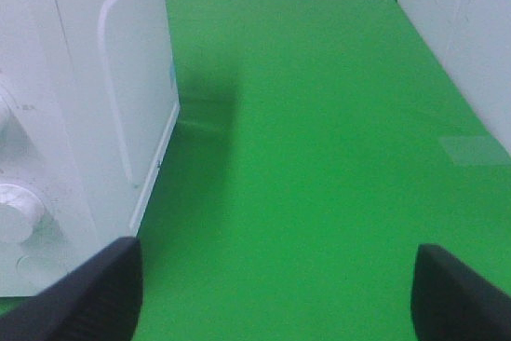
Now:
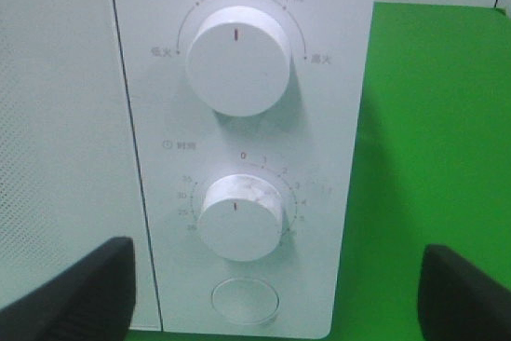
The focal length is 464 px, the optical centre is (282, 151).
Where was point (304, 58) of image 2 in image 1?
[17, 107]
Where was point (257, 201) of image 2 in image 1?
[7, 203]
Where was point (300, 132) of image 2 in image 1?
[34, 154]
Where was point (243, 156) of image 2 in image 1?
[1, 172]
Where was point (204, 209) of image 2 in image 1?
out of view
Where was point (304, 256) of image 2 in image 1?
[72, 236]
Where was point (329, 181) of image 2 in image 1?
[68, 184]
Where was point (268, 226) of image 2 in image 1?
[21, 219]
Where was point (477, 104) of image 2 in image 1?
[327, 94]
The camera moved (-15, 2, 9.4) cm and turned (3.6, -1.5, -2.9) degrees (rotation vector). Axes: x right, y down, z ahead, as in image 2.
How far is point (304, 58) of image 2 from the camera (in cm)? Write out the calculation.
Same point in image 1: (17, 107)
Lens distortion: small
Without the rotation = (17, 107) rotated by (-3.6, 1.5, 2.9) degrees = (36, 124)
Shift in x = 36 - 304 = -268 px
Pixels from centre = 36 - 282 = -246 px
Depth = (focal length × move right - pixels from centre × move ahead) / shift = (464 × (-15) - (-246) × 9.4) / (-268) = (-6960 - (-2312.4)) / (-268) = -4647.6 / (-268) = 17.3 cm
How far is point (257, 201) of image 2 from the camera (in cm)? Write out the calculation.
Same point in image 1: (7, 203)
Lens distortion: small
Without the rotation = (7, 203) rotated by (-3.6, 1.5, 2.9) degrees = (18, 218)
Shift in x = 18 - 257 = -239 px
Pixels from centre = 18 - 282 = -264 px
Depth = (focal length × move right - pixels from centre × move ahead) / shift = (464 × (-15) - (-264) × 9.4) / (-239) = (-6960 - (-2481.6)) / (-239) = -4478.4 / (-239) = 18.7 cm
